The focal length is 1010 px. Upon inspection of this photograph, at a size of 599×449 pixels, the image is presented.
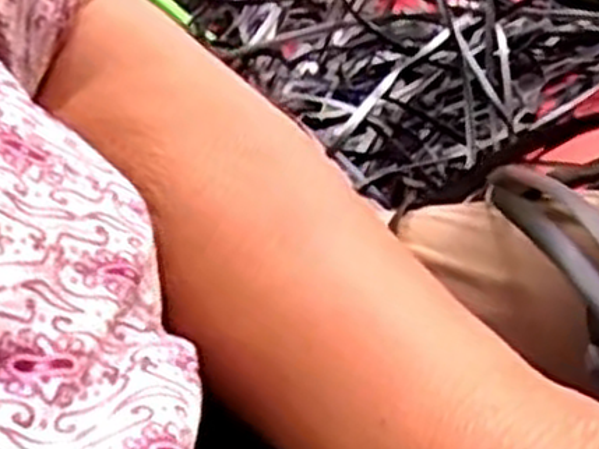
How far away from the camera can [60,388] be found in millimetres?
204

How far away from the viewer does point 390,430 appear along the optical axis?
21.9 cm

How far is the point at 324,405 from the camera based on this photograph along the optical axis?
23.2 centimetres

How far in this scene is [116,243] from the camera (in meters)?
0.241

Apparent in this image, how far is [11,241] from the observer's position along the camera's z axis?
21.5cm

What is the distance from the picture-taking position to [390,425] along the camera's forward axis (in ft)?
0.719
